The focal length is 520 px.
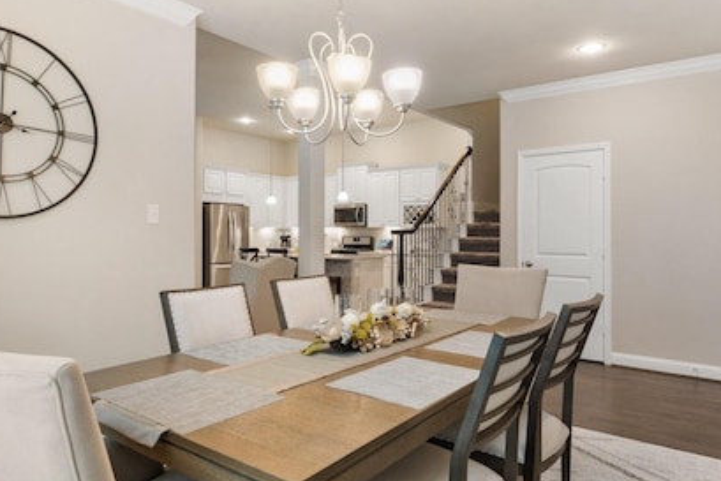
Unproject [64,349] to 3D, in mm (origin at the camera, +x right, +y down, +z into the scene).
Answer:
(-1588, 581, 2742)

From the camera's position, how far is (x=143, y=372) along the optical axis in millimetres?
1740

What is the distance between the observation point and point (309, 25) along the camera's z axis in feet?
11.5

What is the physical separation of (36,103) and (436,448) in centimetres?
252

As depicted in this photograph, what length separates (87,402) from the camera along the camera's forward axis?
92cm

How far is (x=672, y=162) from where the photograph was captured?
446cm

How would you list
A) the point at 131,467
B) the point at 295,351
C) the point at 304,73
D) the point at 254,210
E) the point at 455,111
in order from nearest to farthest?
the point at 131,467 < the point at 295,351 < the point at 304,73 < the point at 455,111 < the point at 254,210

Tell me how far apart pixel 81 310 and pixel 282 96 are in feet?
5.39

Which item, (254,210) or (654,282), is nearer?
(654,282)

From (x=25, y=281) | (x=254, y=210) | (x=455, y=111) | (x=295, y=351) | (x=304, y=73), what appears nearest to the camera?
(x=295, y=351)

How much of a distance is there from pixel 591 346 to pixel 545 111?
2.24 metres

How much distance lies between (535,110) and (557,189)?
0.82 m

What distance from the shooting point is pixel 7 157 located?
2510mm

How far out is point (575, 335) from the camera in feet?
6.65

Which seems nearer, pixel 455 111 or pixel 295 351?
pixel 295 351

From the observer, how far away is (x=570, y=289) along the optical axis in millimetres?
4976

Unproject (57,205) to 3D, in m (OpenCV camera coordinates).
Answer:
(-1.61, -0.19, 2.69)

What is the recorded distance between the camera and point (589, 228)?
4865mm

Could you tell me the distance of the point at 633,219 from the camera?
4651 mm

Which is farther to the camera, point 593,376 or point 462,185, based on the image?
point 462,185

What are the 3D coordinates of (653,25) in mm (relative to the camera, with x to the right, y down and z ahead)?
(1988, -1471, 3572)

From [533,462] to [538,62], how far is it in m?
3.46

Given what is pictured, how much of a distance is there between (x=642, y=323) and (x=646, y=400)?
3.30 ft
